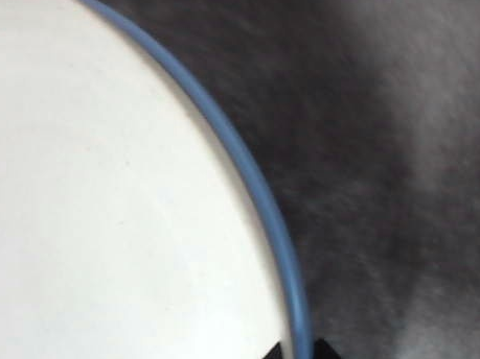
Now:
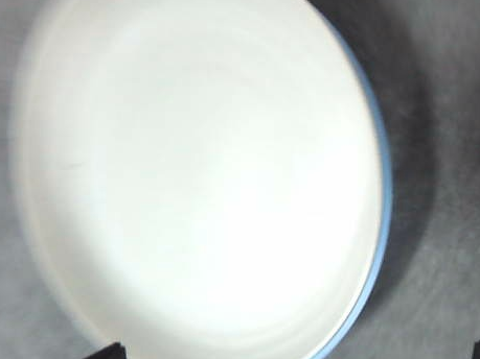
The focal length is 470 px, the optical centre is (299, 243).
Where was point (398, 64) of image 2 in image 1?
[292, 143]
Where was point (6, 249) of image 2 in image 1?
out of view
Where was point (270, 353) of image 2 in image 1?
out of view
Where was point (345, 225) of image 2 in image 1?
out of view
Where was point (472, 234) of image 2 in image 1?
out of view
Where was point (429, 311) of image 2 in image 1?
out of view
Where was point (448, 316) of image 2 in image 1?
out of view
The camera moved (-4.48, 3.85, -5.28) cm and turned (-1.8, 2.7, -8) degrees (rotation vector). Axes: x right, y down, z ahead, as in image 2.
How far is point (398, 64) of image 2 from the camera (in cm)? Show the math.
Same point in image 1: (292, 143)
Lens distortion: small
Without the rotation = (292, 143) rotated by (1.8, -2.7, 8) degrees = (285, 126)
Shift in x = 285 - 398 = -113 px
Pixels from centre = 285 - 299 = -14 px
Depth = (focal length * move right - pixels from centre * move ahead) / shift = (470 * (-4.48) - (-14) * (-5.28)) / (-113) = (-2105.6 - 73.92) / (-113) = -2179.52 / (-113) = 19.3 cm
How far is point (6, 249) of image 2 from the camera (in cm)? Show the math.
Same point in image 1: out of view, so can't triangulate
Depth: about 34.0 cm
